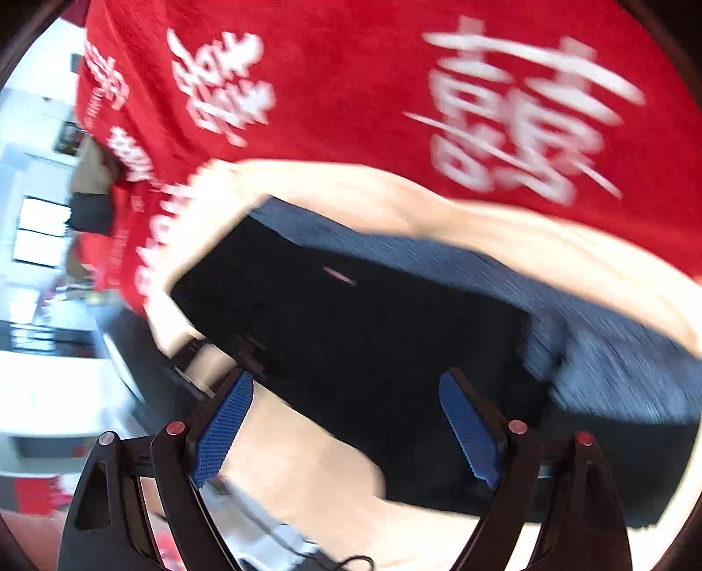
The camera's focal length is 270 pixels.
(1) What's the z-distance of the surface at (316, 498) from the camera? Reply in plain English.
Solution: The range from the camera to the surface at (316, 498) is 24.6 cm.
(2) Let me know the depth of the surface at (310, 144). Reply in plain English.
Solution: The distance from the camera to the surface at (310, 144) is 26.3 cm.
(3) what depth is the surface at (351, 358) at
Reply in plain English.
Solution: In camera coordinates, the surface at (351, 358) has a depth of 24.7 cm.
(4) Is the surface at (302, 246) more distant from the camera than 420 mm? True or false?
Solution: false
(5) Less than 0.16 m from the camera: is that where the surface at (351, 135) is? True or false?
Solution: false
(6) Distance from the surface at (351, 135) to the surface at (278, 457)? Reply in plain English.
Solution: The segment joining the surface at (278, 457) and the surface at (351, 135) has a length of 36.4 cm.
